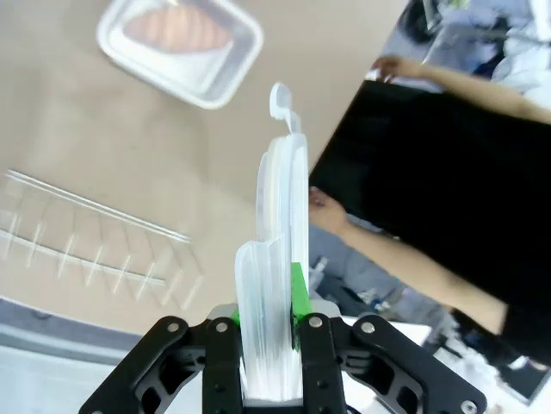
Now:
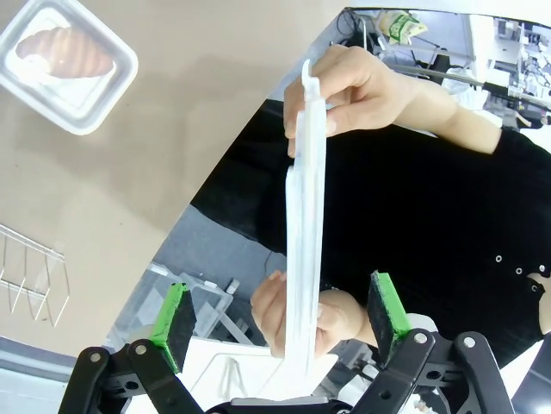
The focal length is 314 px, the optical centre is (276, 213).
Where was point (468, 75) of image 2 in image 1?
[529, 34]
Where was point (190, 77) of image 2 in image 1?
[303, 49]
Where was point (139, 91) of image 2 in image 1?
[257, 65]
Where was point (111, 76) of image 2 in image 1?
[229, 49]
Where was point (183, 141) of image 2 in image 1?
[302, 112]
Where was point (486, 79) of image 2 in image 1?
[546, 39]
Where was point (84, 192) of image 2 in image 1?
[210, 169]
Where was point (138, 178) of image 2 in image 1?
[262, 151]
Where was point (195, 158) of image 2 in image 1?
[313, 128]
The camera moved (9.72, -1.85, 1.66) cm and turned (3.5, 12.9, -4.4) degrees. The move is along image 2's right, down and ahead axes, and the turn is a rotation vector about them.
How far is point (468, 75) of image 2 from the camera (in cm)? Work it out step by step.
Same point in image 1: (529, 34)
Lens distortion: too large to triangulate
Depth by eye ≈ 185.1 cm
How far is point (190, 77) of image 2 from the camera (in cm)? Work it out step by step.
Same point in image 1: (303, 49)
Lens distortion: too large to triangulate
Depth by eye ≈ 47.2 cm
